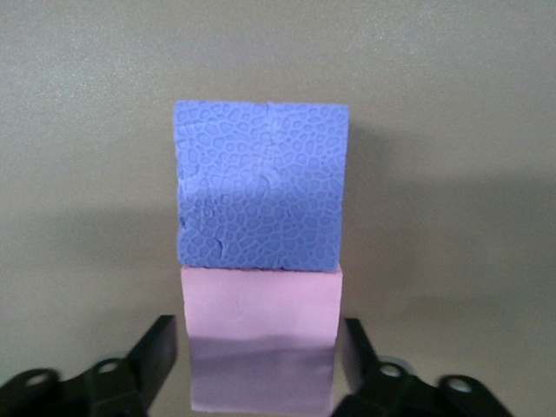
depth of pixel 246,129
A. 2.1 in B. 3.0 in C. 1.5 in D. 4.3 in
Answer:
D. 4.3 in
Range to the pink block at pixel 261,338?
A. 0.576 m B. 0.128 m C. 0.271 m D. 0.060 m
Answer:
B. 0.128 m
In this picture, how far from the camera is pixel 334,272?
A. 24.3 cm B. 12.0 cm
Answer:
B. 12.0 cm
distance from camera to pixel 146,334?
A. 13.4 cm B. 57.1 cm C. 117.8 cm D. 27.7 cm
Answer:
A. 13.4 cm
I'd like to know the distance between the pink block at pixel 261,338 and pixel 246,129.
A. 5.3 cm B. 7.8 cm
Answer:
B. 7.8 cm
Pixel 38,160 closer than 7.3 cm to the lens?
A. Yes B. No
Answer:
B. No
